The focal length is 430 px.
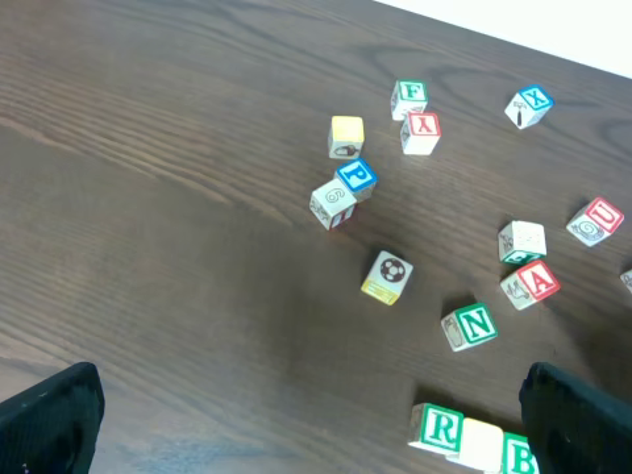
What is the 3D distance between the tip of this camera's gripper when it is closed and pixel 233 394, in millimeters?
260

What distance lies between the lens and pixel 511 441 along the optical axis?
0.310 meters

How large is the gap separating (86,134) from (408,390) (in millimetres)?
386

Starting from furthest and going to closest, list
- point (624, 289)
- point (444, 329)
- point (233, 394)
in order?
point (624, 289)
point (444, 329)
point (233, 394)

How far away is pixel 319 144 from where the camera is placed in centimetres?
44.5

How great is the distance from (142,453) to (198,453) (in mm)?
40

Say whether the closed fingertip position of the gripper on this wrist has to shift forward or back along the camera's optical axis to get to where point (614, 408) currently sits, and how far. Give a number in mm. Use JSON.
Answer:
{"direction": "back", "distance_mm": 23}

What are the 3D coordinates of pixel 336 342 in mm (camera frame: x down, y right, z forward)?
(88, 17, 357)

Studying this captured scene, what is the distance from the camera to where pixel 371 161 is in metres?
0.442

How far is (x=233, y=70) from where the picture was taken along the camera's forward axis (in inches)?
18.77

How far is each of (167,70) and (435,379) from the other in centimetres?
41.5

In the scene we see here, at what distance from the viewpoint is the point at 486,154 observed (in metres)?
0.462

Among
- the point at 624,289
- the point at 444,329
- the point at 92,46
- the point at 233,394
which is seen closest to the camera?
the point at 233,394

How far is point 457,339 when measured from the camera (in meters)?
0.352

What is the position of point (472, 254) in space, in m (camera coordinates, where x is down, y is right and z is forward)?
(0.017, 0.148, 0.407)

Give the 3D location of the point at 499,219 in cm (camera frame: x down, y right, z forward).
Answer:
(-1.8, 18.3, 42.8)

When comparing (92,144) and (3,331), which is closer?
(3,331)

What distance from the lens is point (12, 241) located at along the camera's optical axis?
365 mm

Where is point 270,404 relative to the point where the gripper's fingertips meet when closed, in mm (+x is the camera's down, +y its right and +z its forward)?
(97, -33, 236)

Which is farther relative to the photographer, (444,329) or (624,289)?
(624,289)

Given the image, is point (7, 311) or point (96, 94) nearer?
point (7, 311)

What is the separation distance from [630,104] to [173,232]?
1.807 ft

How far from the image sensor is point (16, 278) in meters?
0.351

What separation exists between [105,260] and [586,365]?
1.402ft

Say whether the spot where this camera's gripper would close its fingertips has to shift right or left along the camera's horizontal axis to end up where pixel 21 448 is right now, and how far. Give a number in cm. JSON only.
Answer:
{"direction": "left", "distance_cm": 4.7}

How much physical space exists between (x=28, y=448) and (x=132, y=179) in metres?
0.365

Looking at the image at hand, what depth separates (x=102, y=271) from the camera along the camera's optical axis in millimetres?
362
